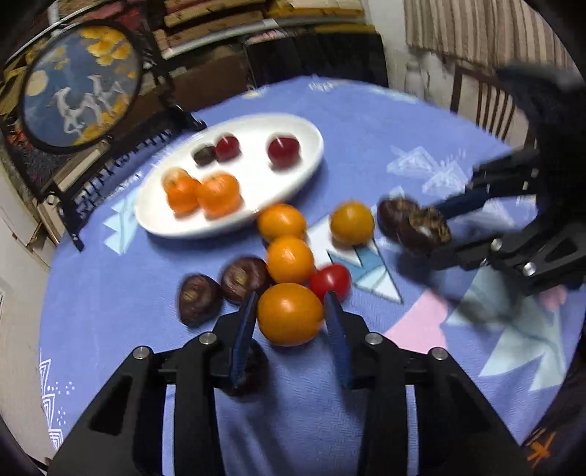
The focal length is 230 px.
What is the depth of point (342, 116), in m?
0.35
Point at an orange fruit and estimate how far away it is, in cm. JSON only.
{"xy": [289, 314], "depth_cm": 10.6}
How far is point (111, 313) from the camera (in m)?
0.18
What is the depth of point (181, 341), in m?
0.15
